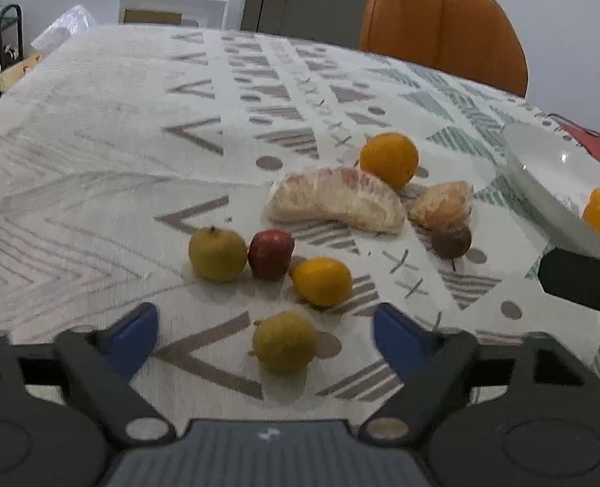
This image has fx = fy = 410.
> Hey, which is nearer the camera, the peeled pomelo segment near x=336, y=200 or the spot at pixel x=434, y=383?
The spot at pixel x=434, y=383 is closer.
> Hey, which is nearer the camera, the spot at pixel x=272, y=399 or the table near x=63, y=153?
The spot at pixel x=272, y=399 is closer.
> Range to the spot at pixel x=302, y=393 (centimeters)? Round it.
Roughly 17 centimeters from the viewpoint.
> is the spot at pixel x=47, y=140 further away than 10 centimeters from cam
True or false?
True
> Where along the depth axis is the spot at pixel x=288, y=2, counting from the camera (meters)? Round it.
1.54 meters or so.
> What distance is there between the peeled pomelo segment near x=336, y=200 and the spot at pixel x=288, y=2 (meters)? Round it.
Just about 1.63 meters.
